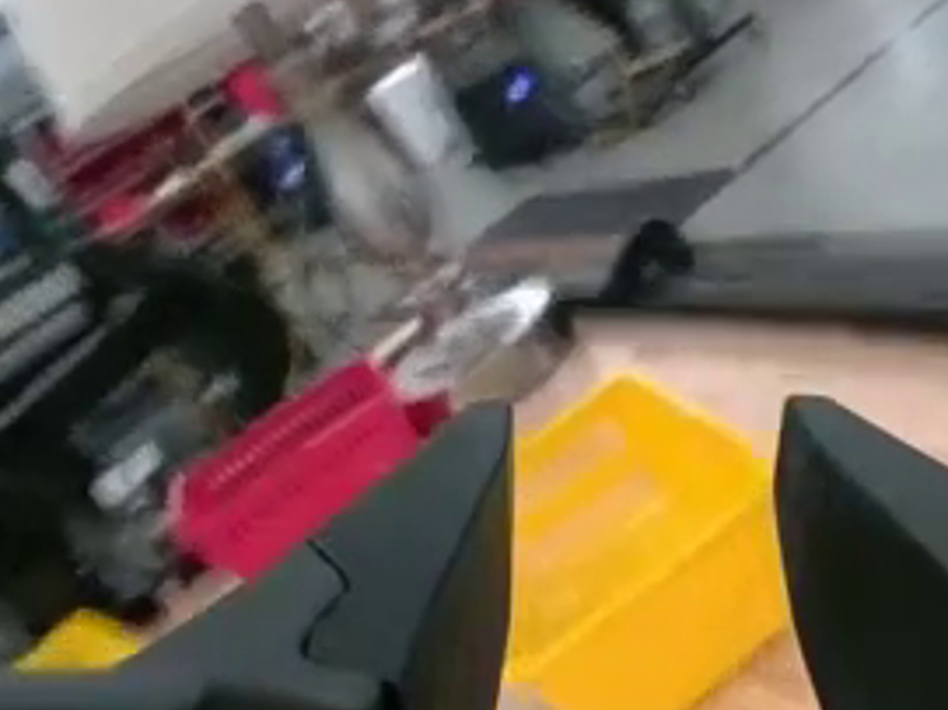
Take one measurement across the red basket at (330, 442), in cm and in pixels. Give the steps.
Real size ≈ 14.5 cm
Opposite edges: (191, 549), (393, 392)
Size in the image = √((393 − 191)² + (549 − 392)²) = 256 px
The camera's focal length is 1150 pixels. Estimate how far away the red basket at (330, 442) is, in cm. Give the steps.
Distance = focal length × real size ÷ size in the image = 1150 × 14.5 ÷ 256 = 65.1 cm
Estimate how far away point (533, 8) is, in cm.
372.6
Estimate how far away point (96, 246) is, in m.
0.87
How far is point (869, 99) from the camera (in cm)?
301.2
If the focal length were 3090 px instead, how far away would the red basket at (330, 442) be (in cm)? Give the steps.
Distance = focal length × real size ÷ size in the image = 3090 × 14.5 ÷ 256 = 175.0 cm
